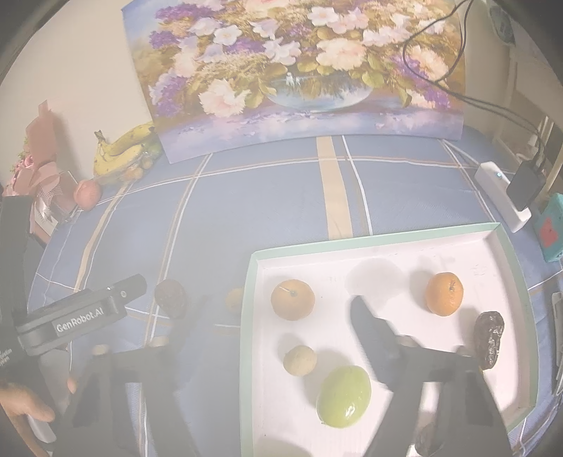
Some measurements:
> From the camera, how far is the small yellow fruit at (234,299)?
183 millimeters
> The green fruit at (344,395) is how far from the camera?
111 millimeters
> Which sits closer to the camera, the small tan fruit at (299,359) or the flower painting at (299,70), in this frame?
The small tan fruit
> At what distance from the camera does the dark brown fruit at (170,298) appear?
190 millimeters
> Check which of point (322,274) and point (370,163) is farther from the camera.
Point (370,163)
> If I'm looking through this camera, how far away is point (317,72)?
250 millimeters
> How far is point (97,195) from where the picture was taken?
386 millimeters
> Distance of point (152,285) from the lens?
229 millimeters
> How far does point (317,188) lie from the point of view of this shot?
254 millimeters
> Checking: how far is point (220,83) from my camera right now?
269 millimeters
